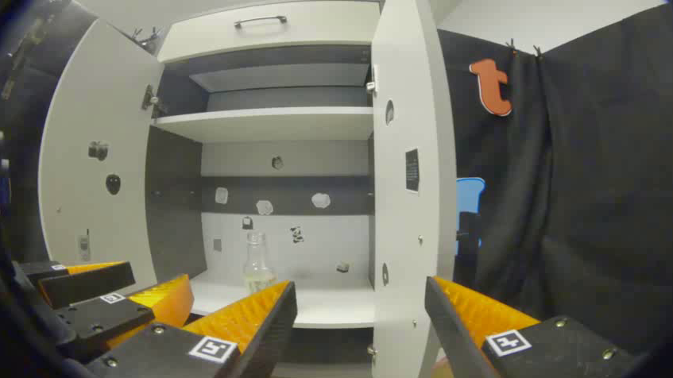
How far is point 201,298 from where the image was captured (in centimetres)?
50.2

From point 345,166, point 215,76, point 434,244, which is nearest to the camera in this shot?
point 434,244

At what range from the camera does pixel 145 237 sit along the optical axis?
1.334 feet

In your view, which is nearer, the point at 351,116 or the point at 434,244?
the point at 434,244

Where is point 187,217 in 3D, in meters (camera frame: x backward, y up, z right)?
(-0.635, -0.095, -0.424)

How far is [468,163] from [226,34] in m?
0.83

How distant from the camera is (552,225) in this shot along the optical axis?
0.76 metres

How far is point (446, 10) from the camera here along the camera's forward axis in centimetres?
139.2

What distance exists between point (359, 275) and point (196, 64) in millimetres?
798

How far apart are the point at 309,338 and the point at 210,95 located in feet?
3.03

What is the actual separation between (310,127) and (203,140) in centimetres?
34.5

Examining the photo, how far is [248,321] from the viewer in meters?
0.10

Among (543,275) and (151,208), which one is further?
(543,275)

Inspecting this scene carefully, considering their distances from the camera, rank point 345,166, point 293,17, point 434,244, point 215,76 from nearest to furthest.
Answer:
point 434,244 → point 293,17 → point 215,76 → point 345,166

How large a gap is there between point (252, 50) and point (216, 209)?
52.9 cm

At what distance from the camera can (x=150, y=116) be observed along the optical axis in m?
0.41

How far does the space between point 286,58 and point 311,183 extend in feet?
1.31

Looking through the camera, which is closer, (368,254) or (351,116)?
(351,116)

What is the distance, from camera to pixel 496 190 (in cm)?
80.1

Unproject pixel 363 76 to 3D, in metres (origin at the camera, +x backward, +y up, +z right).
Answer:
(-0.608, 0.335, 0.067)

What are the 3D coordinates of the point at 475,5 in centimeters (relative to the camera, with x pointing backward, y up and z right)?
(-109.4, 139.7, 90.9)

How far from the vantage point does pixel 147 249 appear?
1.344ft

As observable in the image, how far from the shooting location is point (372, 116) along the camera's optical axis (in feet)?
1.53
